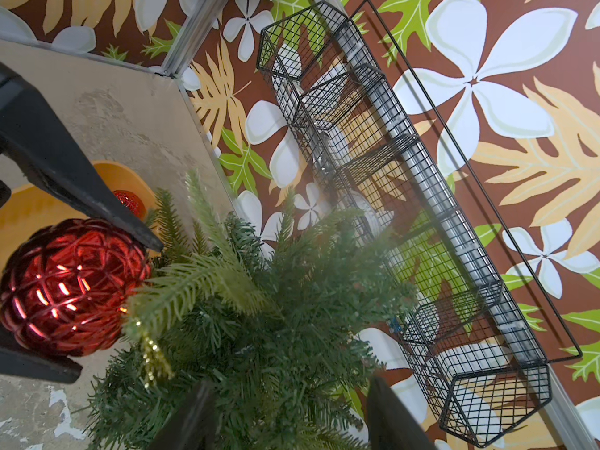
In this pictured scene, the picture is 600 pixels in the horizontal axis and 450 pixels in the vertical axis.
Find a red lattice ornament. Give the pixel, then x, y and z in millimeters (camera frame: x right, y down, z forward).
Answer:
[72, 286], at (-85, 21, 110)

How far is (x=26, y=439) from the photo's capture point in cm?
31.4

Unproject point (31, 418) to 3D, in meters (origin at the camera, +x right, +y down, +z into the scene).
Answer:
(-0.297, 0.200, 0.324)

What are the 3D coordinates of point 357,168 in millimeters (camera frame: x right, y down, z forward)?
(104, -96, 551)

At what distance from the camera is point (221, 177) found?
723 millimetres

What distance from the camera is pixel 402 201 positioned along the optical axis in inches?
20.39

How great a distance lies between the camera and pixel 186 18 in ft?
2.264

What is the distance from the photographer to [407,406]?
1.895 ft

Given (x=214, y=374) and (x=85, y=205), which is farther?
(x=214, y=374)

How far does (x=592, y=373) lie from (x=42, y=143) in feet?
2.016

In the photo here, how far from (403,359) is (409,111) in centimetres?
41.2

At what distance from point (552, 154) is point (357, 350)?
1.245 feet

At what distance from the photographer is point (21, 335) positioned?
10.5 cm

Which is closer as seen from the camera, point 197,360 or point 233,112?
point 197,360

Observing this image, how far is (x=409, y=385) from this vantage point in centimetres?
56.9

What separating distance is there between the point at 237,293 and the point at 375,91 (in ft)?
1.392

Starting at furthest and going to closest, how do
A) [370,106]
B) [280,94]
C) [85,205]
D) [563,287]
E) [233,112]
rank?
1. [233,112]
2. [280,94]
3. [370,106]
4. [563,287]
5. [85,205]

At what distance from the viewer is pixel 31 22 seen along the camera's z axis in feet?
1.754
